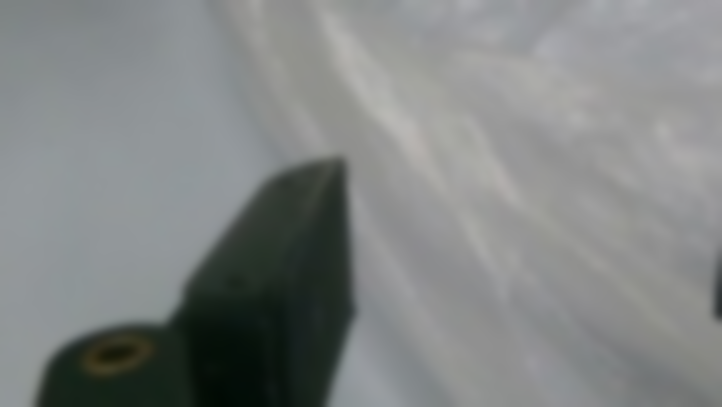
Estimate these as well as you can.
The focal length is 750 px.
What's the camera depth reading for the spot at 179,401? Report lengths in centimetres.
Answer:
6.5
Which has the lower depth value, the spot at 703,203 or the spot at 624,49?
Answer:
spot at 703,203
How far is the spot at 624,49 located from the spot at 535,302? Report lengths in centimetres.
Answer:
7.1
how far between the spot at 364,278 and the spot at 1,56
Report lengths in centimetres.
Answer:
16.7
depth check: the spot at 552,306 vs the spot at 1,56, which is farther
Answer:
spot at 1,56
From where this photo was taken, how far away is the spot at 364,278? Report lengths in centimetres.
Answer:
18.0
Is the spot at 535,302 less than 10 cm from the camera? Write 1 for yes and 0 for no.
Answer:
0
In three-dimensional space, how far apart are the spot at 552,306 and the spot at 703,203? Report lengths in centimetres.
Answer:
4.1
